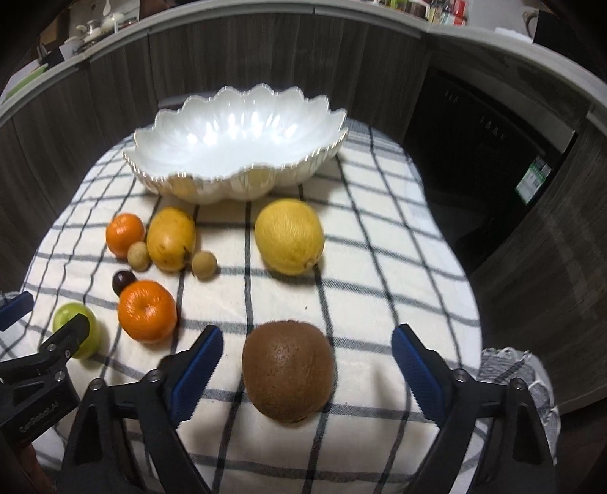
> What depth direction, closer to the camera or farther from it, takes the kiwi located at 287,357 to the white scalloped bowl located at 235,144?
Farther.
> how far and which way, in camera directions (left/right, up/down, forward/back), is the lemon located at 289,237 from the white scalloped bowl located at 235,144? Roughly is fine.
Right 4 inches, down 6 inches, back 6 inches.
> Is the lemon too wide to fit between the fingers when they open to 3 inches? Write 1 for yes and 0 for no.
0
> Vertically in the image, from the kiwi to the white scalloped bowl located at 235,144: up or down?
Up.
